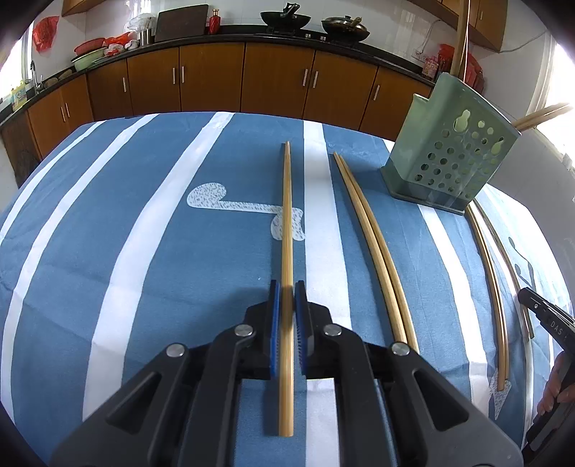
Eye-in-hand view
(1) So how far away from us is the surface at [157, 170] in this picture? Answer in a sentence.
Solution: Along the camera's viewing axis, the surface at [157, 170] is 188 millimetres out.
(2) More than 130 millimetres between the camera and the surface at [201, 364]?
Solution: nope
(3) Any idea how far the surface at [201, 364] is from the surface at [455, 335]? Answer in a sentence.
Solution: The real-world distance between the surface at [201, 364] and the surface at [455, 335] is approximately 174 millimetres.
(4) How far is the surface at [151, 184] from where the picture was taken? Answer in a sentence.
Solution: The surface at [151, 184] sits 175 millimetres from the camera.
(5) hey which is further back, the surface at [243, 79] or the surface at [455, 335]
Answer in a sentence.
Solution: Of the surface at [243, 79] and the surface at [455, 335], the camera is farther from the surface at [243, 79].
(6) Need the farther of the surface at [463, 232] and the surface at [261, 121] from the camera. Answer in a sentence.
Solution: In this photo, of the surface at [463, 232] and the surface at [261, 121], the more distant one is the surface at [261, 121].
